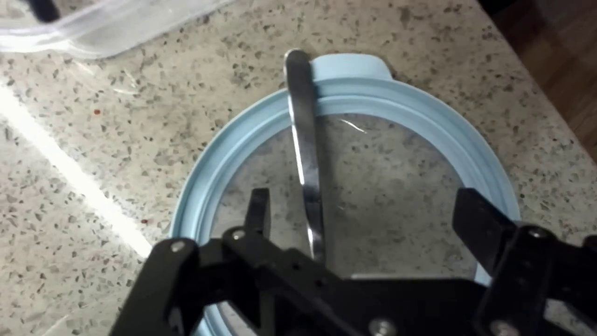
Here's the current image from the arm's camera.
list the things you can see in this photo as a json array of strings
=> ["round lid with a light blue rim and clear center", "silver metal utensil", "black gripper", "clear plastic container", "speckled countertop"]
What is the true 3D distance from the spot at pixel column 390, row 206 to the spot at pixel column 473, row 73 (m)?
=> 0.091m
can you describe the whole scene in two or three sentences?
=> a round, see-through lid with a light blue rim sits on a beige speckled countertop, with a shiny metal utensil lying across it. black gripper fingers come in from the bottom, and part of a clear plastic container shows at the top left. a bright streak of light reflects off the counter on the left side.
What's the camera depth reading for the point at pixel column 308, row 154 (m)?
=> 0.175m
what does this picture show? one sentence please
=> a black gripper is over a speckled countertop where a silver metal utensil lies across a round lid with a light blue rim.
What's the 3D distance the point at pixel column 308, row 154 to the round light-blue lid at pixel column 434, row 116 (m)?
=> 0.072m
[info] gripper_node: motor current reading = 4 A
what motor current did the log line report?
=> the log reported a motor current of 4 A.
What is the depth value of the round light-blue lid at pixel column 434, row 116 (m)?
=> 0.184m
